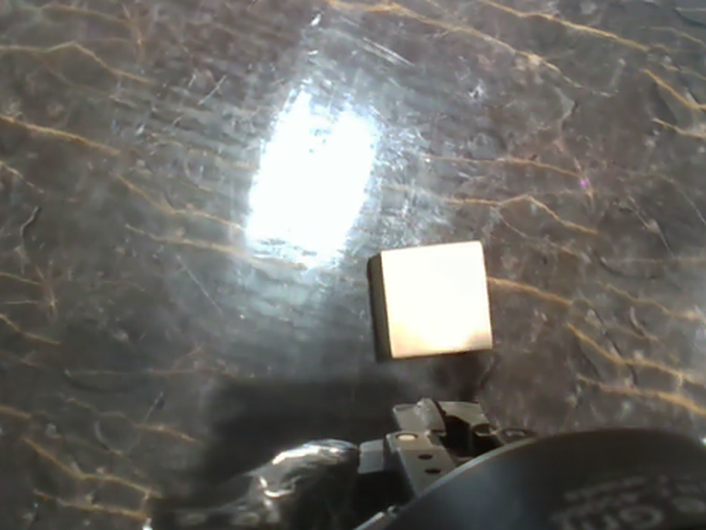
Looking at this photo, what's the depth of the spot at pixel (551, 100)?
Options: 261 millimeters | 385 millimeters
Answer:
385 millimeters
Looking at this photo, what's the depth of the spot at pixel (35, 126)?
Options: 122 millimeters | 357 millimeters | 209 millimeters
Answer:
357 millimeters
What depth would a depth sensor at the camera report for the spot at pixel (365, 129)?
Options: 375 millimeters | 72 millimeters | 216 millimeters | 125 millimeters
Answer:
375 millimeters
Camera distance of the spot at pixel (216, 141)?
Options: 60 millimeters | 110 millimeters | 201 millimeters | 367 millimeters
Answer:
367 millimeters
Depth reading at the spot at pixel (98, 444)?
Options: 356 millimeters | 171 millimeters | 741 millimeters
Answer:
356 millimeters
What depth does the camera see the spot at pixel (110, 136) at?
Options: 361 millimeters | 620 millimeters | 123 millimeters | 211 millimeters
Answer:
361 millimeters
